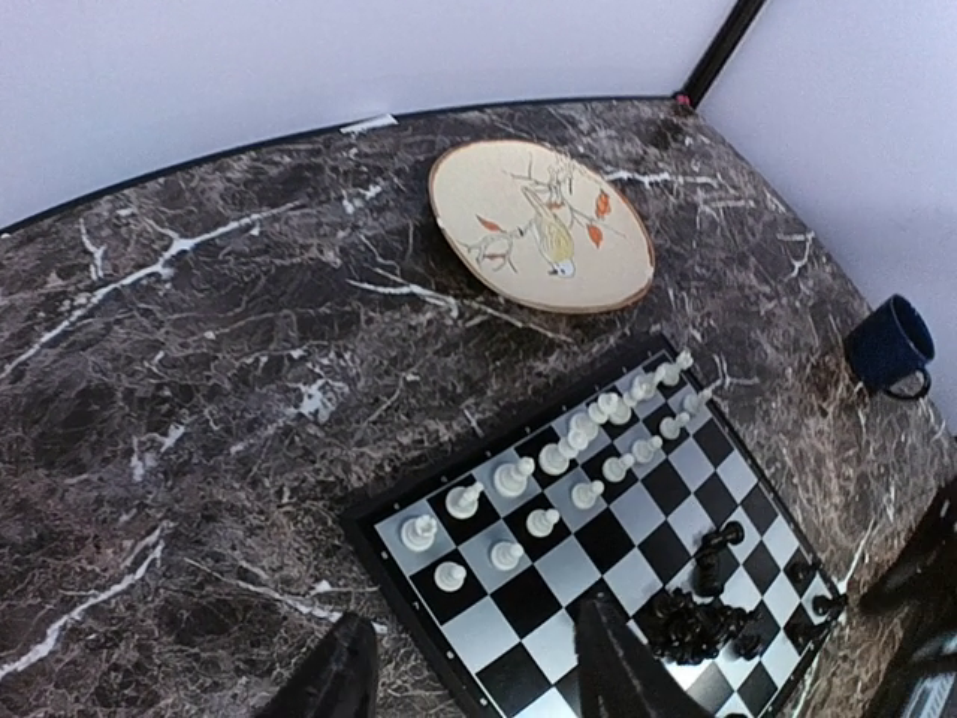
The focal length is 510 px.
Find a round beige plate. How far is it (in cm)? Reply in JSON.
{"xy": [543, 231], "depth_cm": 41.8}
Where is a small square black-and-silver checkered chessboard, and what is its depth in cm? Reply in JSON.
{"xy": [497, 636], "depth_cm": 24.7}
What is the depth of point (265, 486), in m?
0.271
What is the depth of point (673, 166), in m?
0.569
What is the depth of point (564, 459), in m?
0.300
